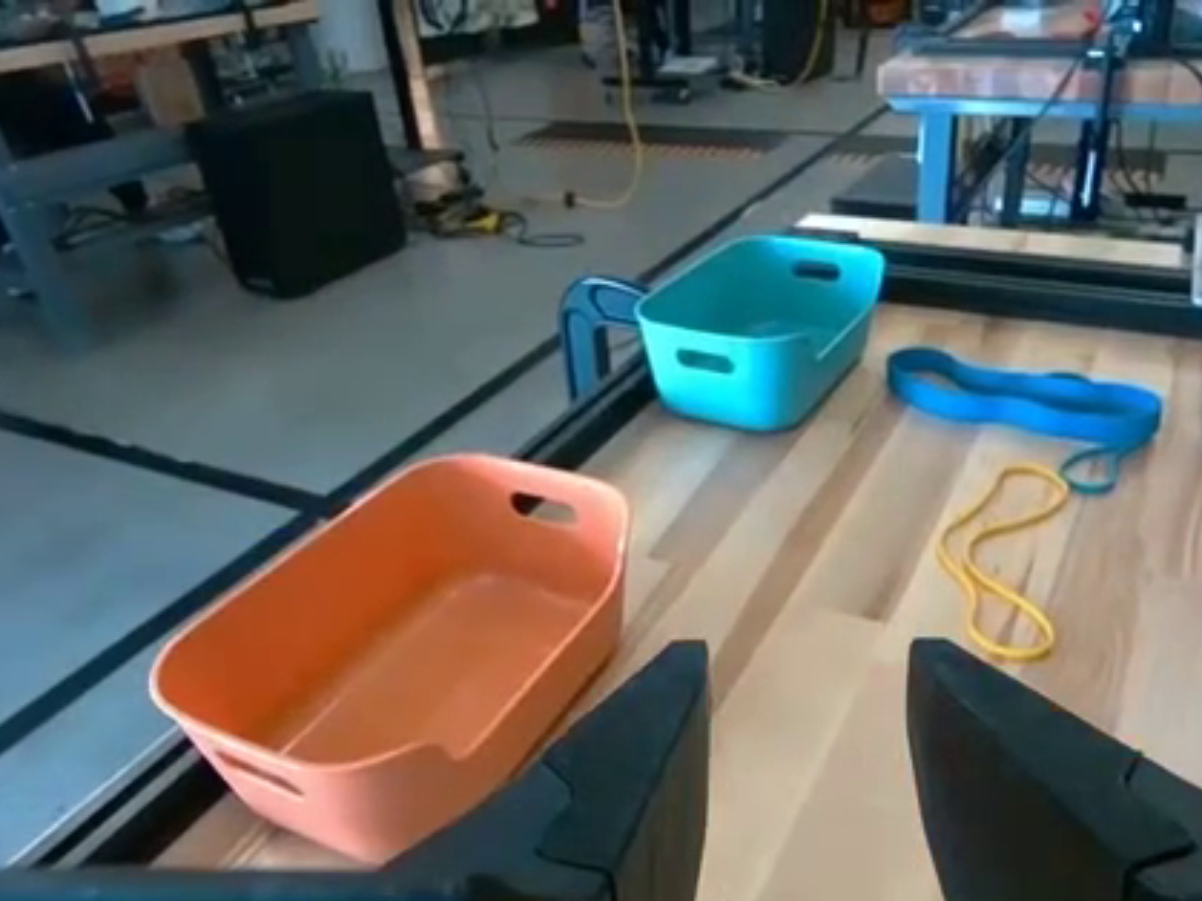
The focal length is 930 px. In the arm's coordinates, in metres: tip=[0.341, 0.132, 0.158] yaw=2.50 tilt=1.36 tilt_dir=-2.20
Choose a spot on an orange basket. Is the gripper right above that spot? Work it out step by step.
Orange basket: at (368, 684)
Where the gripper would land: below the image
Offset right in the image ≈ -0.158 m
Offset up in the image ≈ 0.180 m
Image right, in the arm's axes = (cos(yaw), sin(yaw)) = (cos(2.50), sin(2.50)) = (-0.801, 0.598)
Image up, in the arm's axes = (-sin(yaw), cos(yaw)) = (-0.598, -0.801)
Move = offset right × image right + offset up × image up = -0.158 × (-0.801, 0.598) + 0.180 × (-0.598, -0.801) = (0.019, -0.239) m
New position = tip + move = (0.341, 0.132) + (0.019, -0.239) = (0.360, -0.107) m
Distance to move = √(0.019² + (-0.239)²) = 0.240 m
Lined up (within 0.02 m)? 0.240 ≥ 0.02, so no
